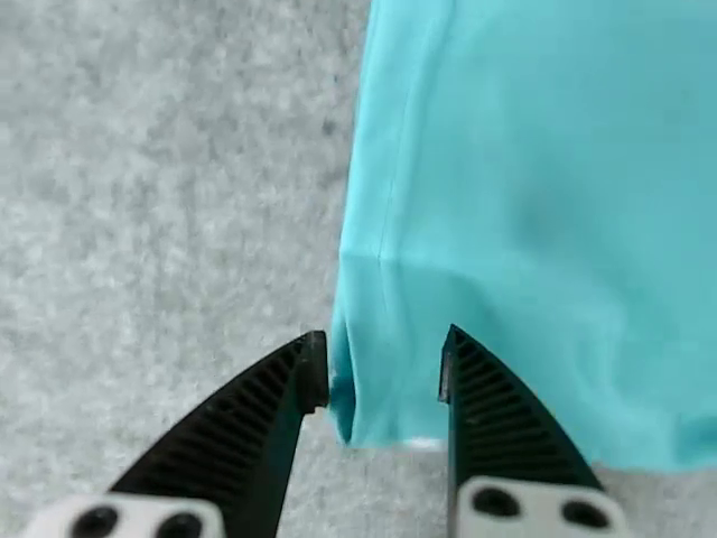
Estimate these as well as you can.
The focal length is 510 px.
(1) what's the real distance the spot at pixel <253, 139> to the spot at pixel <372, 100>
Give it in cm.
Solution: ~3.6 cm
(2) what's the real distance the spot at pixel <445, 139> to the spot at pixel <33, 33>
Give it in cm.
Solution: ~11.7 cm
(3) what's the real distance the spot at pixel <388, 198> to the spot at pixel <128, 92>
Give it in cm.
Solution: ~8.1 cm
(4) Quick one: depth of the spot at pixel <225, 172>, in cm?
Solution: It's 15.4 cm away.
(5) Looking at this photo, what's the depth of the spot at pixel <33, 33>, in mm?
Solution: Roughly 136 mm.
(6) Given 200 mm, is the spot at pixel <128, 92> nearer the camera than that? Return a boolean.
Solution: true
